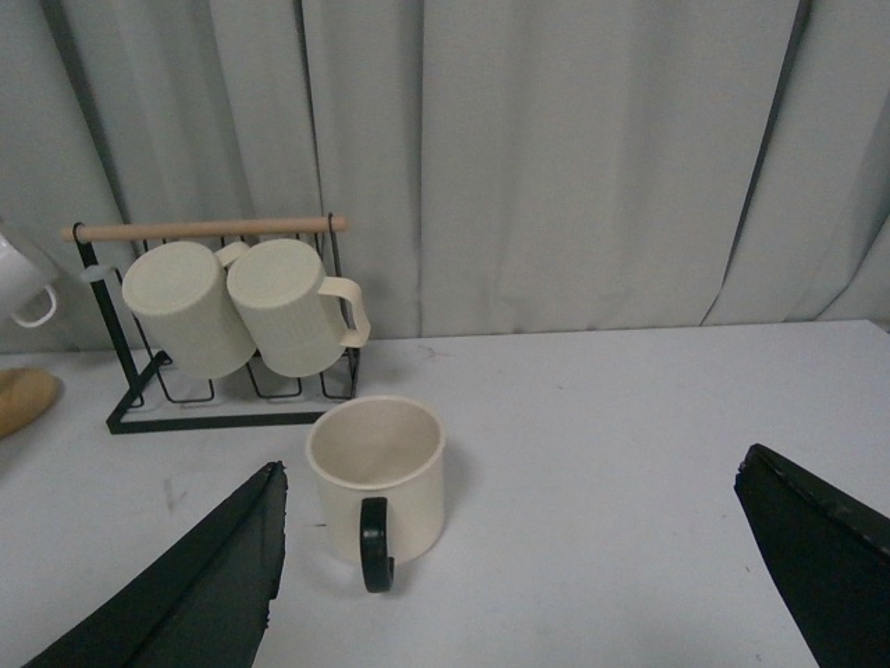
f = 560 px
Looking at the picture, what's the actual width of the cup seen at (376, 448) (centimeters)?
About 8.2 cm, judging by the image.
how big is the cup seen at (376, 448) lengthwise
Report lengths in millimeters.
I make the cup seen at (376, 448) about 119 mm.
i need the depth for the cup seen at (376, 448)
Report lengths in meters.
Its depth is about 0.441 m.
